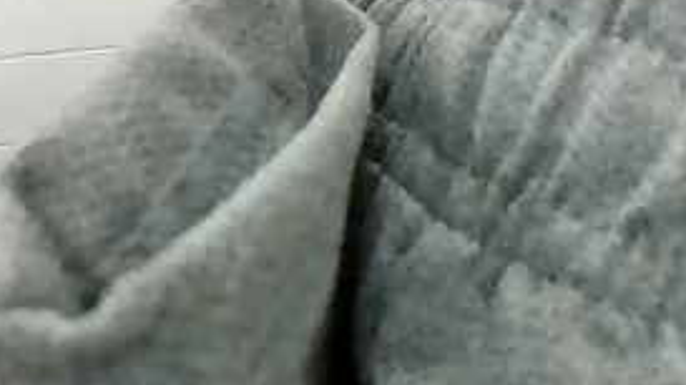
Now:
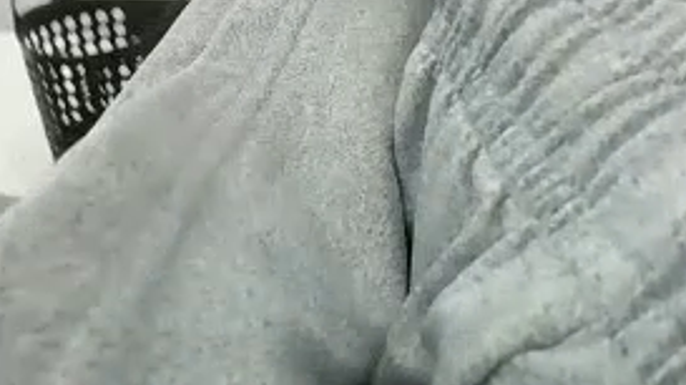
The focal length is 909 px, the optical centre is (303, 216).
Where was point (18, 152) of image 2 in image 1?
out of view
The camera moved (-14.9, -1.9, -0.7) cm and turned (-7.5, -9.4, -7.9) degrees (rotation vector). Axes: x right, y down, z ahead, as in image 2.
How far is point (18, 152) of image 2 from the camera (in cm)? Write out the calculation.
In image 1: out of view, so can't triangulate
Estimated depth ≈ 122.3 cm
